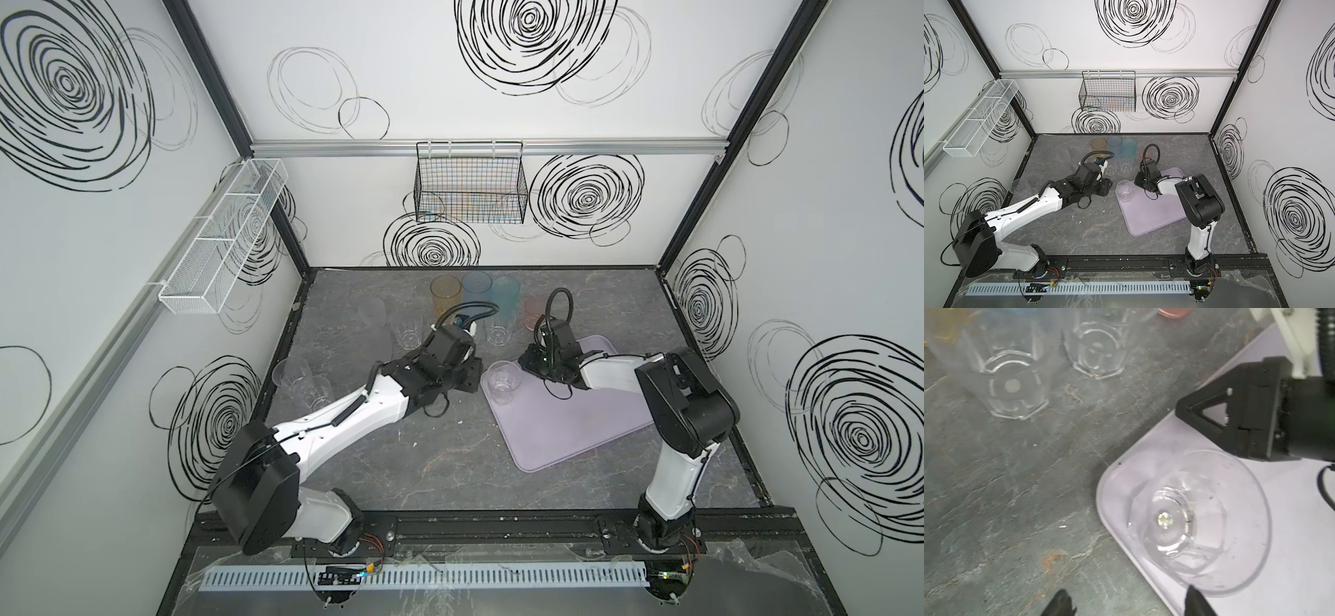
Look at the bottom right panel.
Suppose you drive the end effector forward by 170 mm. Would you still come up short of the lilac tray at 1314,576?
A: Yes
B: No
B
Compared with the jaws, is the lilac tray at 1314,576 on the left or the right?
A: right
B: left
A
